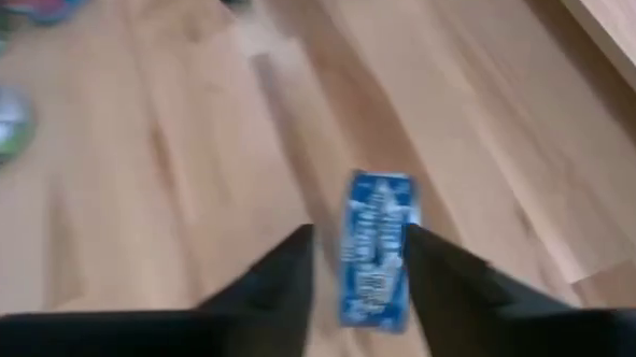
Of point <211, 247> and point <58, 68>, the one farther from the camera is point <58, 68>.
Point <343, 124> appears at a camera distance of 25.4 cm.
The estimated depth of point <324, 201> from the camera is 24.1 cm.
Looking through the camera, point <626, 77> is about 18.6 cm away.
